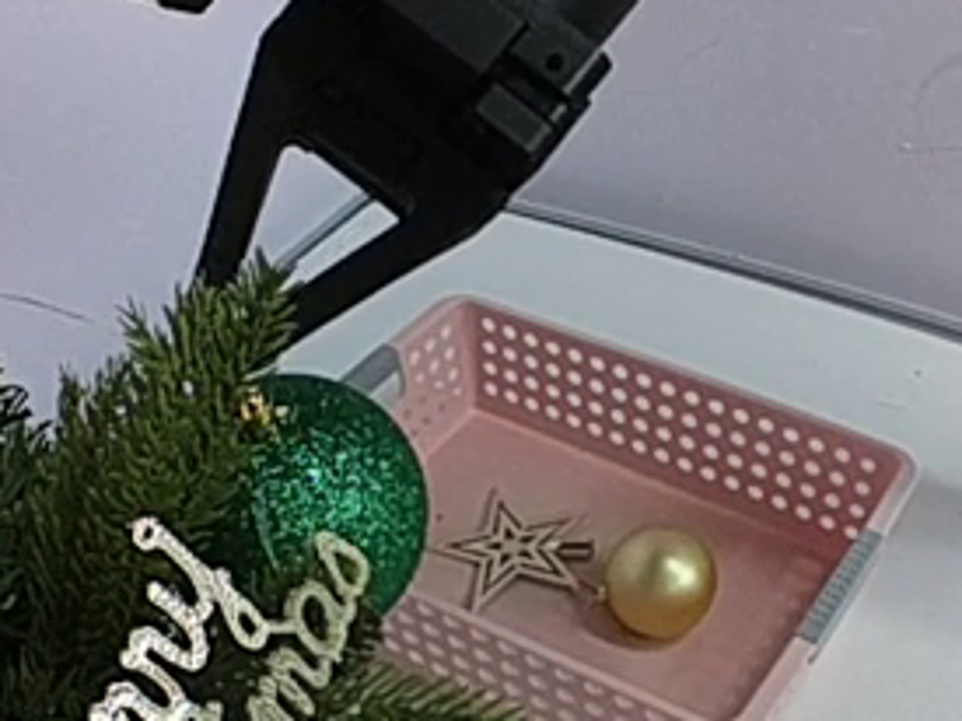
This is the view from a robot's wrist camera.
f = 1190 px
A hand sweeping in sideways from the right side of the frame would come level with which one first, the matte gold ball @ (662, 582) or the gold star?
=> the matte gold ball
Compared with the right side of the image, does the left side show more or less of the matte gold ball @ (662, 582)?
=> less
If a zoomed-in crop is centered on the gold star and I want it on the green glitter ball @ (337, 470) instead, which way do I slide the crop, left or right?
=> left
